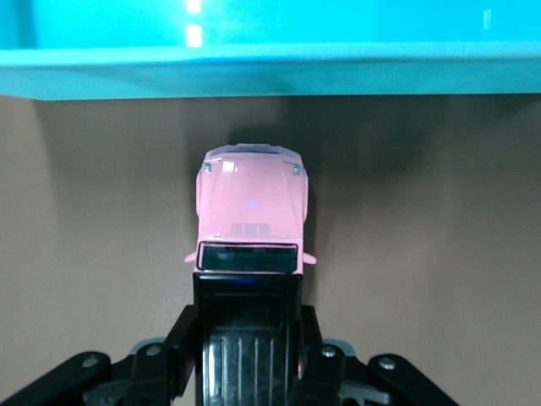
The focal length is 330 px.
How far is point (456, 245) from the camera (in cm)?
19.2
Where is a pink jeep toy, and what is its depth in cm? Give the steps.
Position in the image: (252, 185)
Edge pixels: (250, 270), (253, 144)
Size in pixels = sqrt((253 - 250)**2 + (270 - 144)**2) = 126 px
Actual size ~ 6.0 cm
Distance = focal length * actual size / size in pixels = 330 * 6.0 / 126 = 15.7 cm
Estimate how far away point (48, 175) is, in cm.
18.6
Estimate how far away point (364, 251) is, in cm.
19.2
